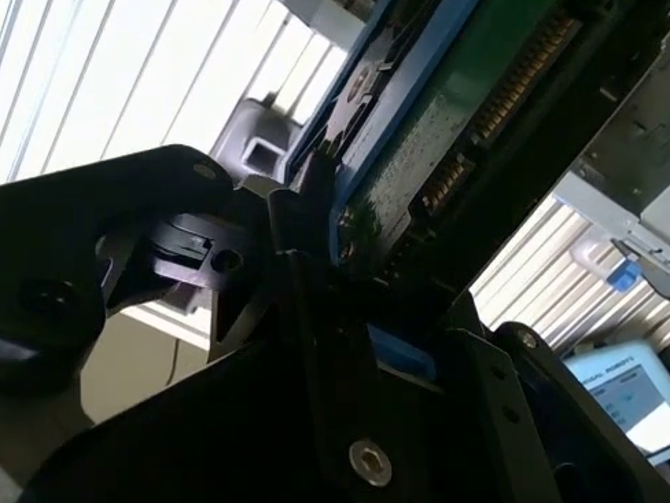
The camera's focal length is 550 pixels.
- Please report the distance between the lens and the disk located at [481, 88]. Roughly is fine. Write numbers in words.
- ten centimetres
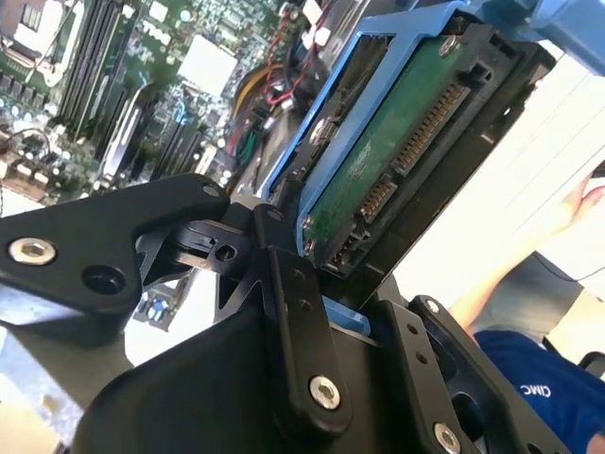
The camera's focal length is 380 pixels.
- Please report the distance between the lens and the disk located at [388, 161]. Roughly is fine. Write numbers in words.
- ten centimetres
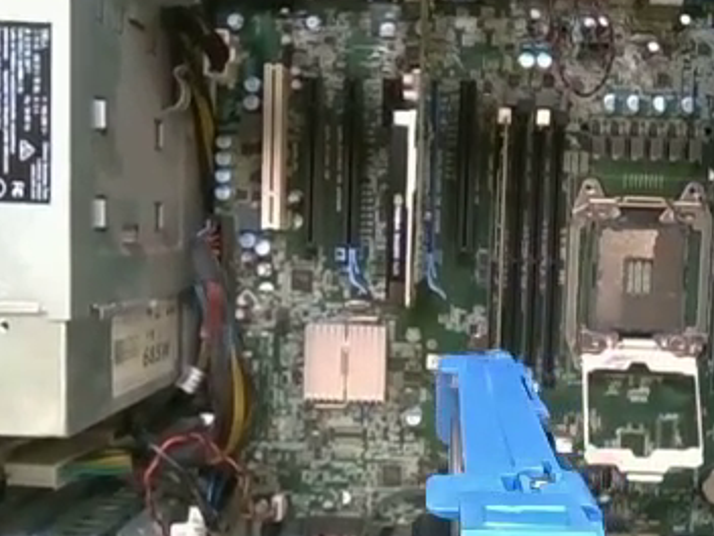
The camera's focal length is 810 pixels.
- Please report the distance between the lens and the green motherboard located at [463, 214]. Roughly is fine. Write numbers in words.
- forty-three centimetres
